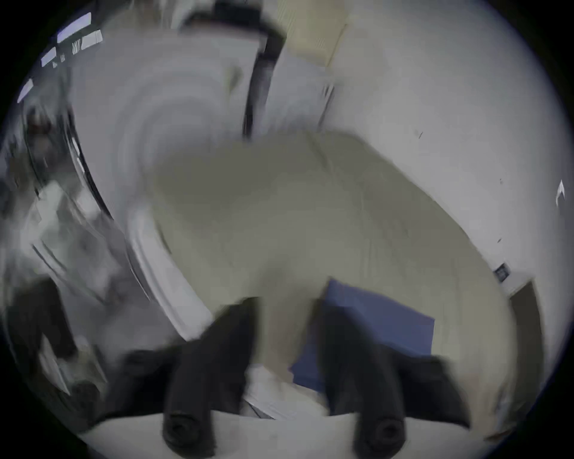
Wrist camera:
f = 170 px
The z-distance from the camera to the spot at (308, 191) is 48 cm.
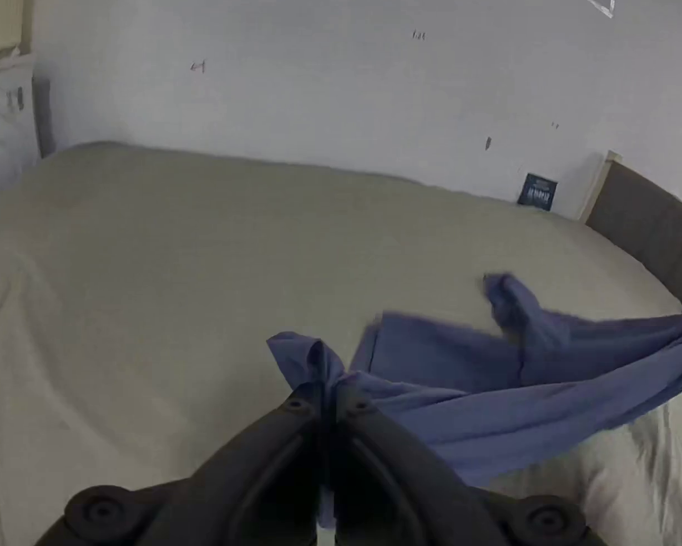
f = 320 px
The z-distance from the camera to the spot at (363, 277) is 48 cm.
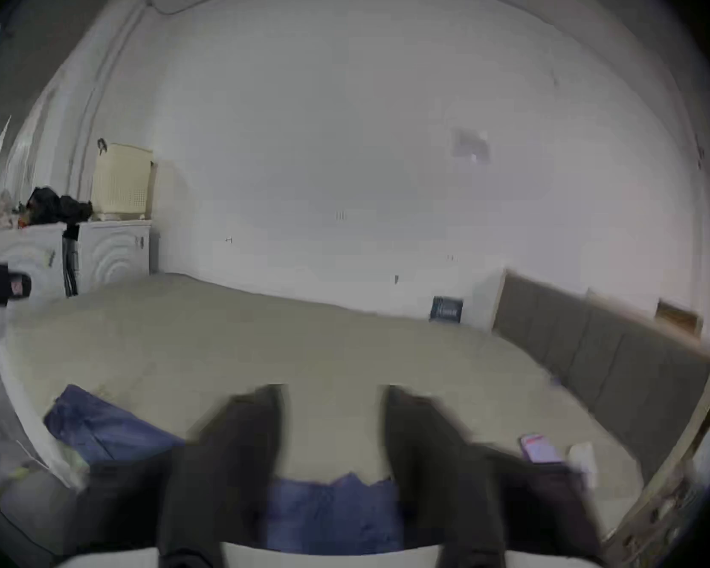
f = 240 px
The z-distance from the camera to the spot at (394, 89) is 106 cm.
